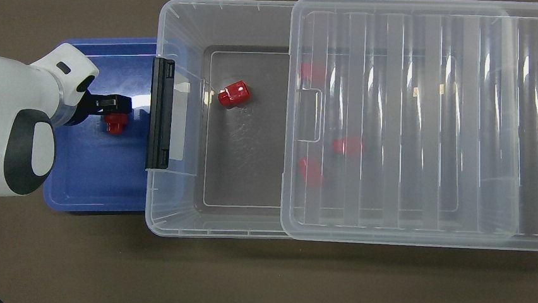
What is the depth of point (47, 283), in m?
0.817
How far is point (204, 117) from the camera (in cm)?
85.7
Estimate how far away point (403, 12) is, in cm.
70.3
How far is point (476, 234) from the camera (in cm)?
65.8
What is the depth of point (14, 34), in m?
0.884
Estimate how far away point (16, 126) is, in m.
0.528
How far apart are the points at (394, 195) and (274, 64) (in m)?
0.377
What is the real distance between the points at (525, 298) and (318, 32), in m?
0.625
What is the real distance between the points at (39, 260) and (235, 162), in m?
0.413
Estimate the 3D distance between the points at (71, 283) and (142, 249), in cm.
14.3
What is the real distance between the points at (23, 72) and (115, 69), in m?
0.328
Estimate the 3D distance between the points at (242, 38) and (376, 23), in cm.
30.8
